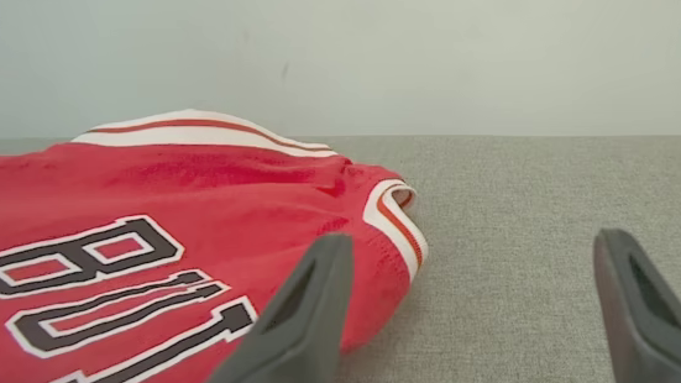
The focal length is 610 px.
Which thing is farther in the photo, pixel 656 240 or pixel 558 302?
pixel 656 240

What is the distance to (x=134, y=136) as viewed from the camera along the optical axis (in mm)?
318

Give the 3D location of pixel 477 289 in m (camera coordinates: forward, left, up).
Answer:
(0.281, -0.064, -0.047)

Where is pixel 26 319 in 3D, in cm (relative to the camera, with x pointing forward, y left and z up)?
(22.5, 10.1, -4.3)

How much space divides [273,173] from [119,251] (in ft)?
0.261

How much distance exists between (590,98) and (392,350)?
468 mm

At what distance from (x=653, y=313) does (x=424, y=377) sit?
167 mm

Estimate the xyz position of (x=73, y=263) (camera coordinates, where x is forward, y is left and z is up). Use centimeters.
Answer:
(25.1, 9.6, -2.8)

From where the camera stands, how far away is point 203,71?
26.83 inches

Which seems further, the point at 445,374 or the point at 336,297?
the point at 445,374

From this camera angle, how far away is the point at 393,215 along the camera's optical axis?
0.274m

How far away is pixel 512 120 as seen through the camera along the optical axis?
2.109 feet

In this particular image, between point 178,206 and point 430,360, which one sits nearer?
point 430,360

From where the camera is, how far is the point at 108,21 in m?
0.676

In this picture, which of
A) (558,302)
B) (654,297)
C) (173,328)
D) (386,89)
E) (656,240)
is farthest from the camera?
(386,89)

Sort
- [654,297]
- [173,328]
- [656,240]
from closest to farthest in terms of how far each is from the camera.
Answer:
[654,297] < [173,328] < [656,240]

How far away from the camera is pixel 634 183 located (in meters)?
0.370

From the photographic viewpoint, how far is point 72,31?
68.8 centimetres

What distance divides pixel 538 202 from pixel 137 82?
0.486 m

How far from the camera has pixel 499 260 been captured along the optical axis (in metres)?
0.300

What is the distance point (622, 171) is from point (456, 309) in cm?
19.6

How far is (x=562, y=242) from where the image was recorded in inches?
12.19

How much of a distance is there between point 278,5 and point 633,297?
1.958 ft
